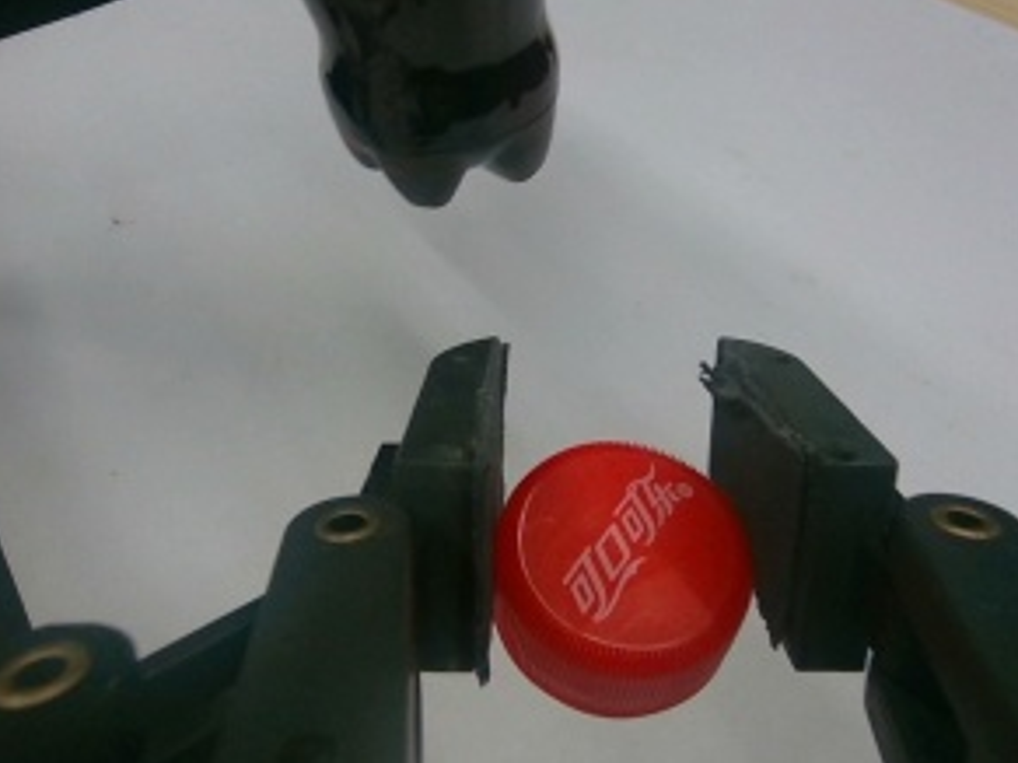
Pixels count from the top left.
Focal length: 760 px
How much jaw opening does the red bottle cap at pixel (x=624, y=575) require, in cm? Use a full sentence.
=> The true width of the red bottle cap at pixel (x=624, y=575) is 2.7cm.
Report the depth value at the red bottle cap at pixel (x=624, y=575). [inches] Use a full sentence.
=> The red bottle cap at pixel (x=624, y=575) lies at roughly 3.1in from the camera.
